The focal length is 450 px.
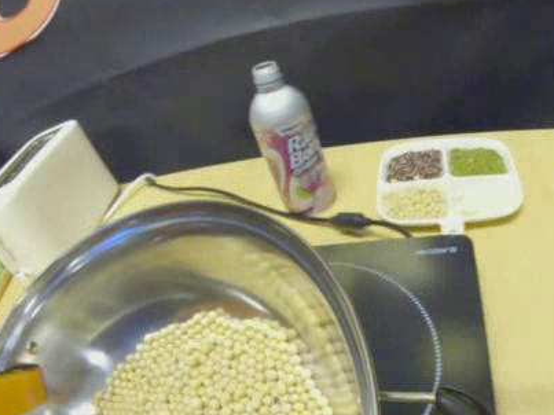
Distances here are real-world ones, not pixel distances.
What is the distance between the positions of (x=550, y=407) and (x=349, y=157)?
17.58 inches

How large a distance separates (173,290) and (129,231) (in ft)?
0.16

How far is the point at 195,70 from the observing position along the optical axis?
0.70 metres

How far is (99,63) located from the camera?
712 millimetres

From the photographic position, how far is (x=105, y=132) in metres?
0.83

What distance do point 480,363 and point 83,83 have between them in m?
0.81

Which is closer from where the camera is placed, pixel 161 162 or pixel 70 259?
pixel 70 259

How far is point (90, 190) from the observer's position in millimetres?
683

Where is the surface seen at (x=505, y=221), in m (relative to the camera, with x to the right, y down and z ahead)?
(0.226, 0.013, 0.406)

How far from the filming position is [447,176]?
484mm

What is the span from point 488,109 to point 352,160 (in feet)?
0.79

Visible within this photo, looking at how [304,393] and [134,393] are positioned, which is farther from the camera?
[134,393]

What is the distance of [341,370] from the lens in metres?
0.18

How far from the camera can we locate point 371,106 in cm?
67.9

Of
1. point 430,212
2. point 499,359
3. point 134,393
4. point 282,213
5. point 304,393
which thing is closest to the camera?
point 304,393

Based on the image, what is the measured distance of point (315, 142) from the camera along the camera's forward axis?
487 millimetres

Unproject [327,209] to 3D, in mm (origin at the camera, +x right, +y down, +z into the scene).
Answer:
(60, 3, 532)

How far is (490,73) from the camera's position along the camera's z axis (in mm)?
584

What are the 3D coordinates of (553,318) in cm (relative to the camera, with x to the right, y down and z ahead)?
(22.0, 9.9, 30.0)

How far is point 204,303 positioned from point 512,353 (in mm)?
233

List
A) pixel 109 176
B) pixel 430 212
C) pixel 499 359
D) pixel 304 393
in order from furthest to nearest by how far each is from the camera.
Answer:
pixel 109 176 > pixel 430 212 > pixel 499 359 > pixel 304 393

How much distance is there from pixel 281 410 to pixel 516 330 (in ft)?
0.71

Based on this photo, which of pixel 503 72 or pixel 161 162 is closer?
pixel 503 72
